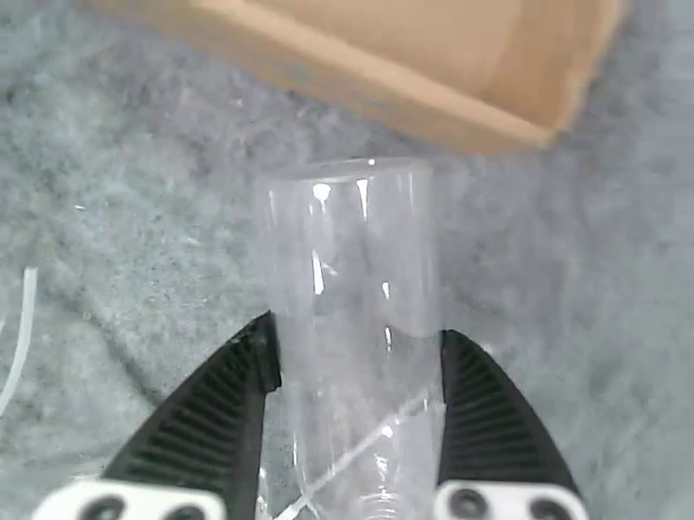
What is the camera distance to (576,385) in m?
0.193

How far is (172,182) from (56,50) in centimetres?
5.4

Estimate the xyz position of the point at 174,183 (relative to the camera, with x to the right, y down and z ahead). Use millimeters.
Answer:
(-57, -25, 167)

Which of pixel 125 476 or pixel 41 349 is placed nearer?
pixel 125 476

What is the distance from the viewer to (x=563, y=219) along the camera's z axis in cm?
17.7

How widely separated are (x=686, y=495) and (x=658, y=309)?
0.279 ft

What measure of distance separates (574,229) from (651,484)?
115 millimetres

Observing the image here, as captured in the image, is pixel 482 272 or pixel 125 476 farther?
pixel 482 272

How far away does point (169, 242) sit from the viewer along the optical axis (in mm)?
169

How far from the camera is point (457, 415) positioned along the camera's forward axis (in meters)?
0.101

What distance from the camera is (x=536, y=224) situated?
0.177 metres

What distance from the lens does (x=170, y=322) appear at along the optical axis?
174 mm

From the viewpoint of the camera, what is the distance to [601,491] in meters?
0.201

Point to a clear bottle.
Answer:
[350,261]

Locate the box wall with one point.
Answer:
(357,65)

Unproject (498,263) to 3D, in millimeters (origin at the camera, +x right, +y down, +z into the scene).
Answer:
(57, 2, 181)

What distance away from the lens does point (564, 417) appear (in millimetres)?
195

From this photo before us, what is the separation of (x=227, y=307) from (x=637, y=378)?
16.1 cm
